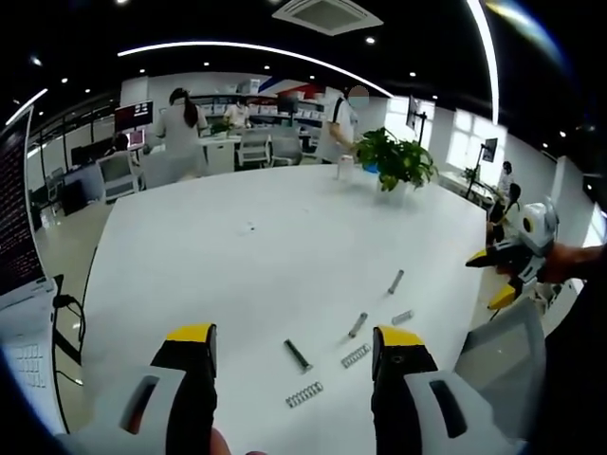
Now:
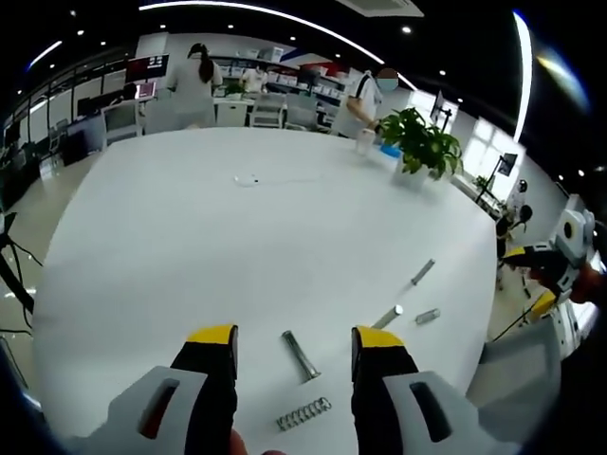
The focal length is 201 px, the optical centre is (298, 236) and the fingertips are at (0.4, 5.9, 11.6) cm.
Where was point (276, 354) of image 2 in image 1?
[279, 357]
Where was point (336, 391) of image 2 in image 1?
[327, 377]
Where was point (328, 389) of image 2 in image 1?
[321, 376]
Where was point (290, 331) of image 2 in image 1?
[289, 339]
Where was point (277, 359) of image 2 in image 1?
[280, 361]
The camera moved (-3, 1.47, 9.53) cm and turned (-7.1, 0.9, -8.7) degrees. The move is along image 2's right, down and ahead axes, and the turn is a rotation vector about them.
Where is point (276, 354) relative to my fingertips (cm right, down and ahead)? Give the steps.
In image 1: (279, 357)
Lens distortion: too large to triangulate
Depth by eye ≈ 18.2 cm
Right of the camera ≈ -2.3 cm
Down from the camera ≈ 12.3 cm
Offset = (right, down, depth) - fingertips = (-2.3, 12.3, 18.2) - (0.4, 5.9, 11.6) = (-2.7, 6.4, 6.6) cm
Between the fingers? no
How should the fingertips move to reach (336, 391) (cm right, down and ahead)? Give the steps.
In image 1: (327, 377)
Lens distortion: large, but it has little effect on this depth
With the camera's turn undone = (327, 377) rotated by (7.1, -0.9, 8.7) degrees = (304, 345)
Disparity in y = 345 - 391 = -46 px
Pixels from centre = 345 - 236 = 109 px
Depth = (focal length × move down - pixels from centre × move ahead) / disparity = (201 × 1.47 - 109 × 9.53) / (-46) = (295.47 - 1038.77) / (-46) = -743.3 / (-46) = 16.2 cm
Right of the camera ≈ 4.0 cm
Down from the camera ≈ 16.2 cm
Offset = (right, down, depth) - fingertips = (4.0, 16.2, 16.2) - (0.4, 5.9, 11.6) = (3.6, 10.3, 4.6) cm
Between the fingers? no
